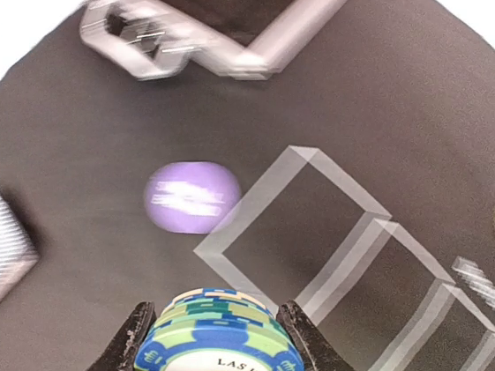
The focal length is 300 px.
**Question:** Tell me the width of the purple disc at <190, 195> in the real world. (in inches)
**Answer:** 2.5

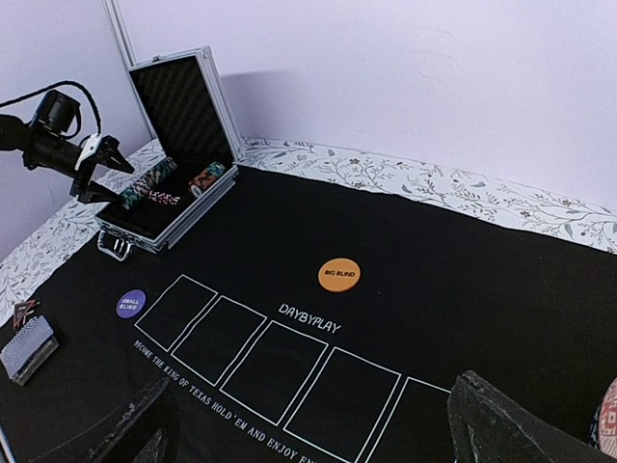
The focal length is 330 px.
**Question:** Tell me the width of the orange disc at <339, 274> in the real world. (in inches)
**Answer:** 1.9

